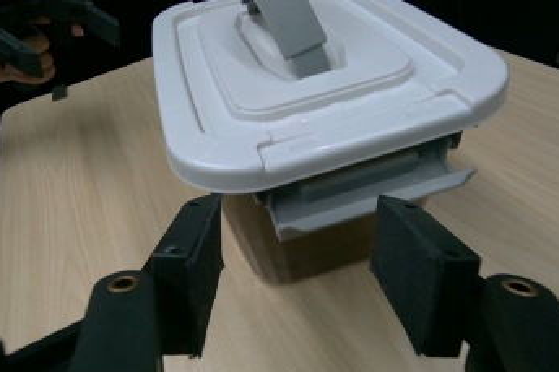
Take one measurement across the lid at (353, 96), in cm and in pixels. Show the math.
Physical size ≈ 16.9 cm
Endpoints: (158, 96), (502, 96)
Size in the image = 502 − 158 = 344 px
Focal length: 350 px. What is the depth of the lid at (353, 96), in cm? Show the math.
Depth = focal length × physical size / size in the image = 350 × 16.9 / 344 = 17.2 cm
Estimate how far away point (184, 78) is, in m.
0.211
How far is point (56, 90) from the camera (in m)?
0.538
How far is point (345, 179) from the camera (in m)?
0.159
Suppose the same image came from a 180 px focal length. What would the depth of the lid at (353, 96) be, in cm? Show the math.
Depth = focal length × physical size / size in the image = 180 × 16.9 / 344 = 8.8 cm
